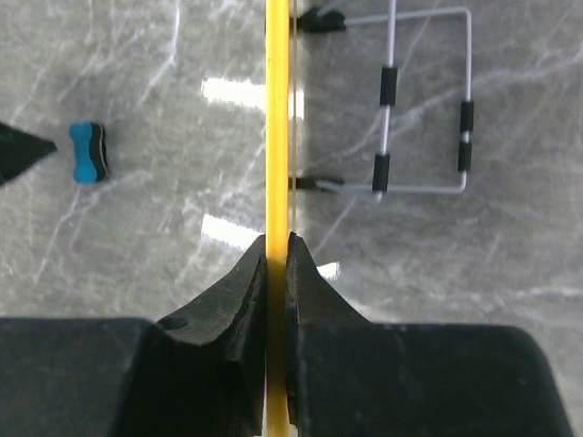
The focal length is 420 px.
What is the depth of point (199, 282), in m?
0.464
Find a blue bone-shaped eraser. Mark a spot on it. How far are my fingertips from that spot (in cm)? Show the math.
Where the fingertips would meet: pixel (279, 244), depth ≈ 14.9 cm
Blue bone-shaped eraser: pixel (90, 168), depth ≈ 47.8 cm
Forward = object depth − fingertip depth = 47.8 − 14.9 = 32.9 cm
Right of the fingertips ≈ -22.9 cm
Down from the fingertips ≈ -4.6 cm
Total distance = √(forward² + right² + down²) = √(32.9² + (-22.9)² + (-4.6)²) = 40.3 cm
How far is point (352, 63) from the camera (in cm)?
38.4
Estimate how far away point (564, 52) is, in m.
0.325
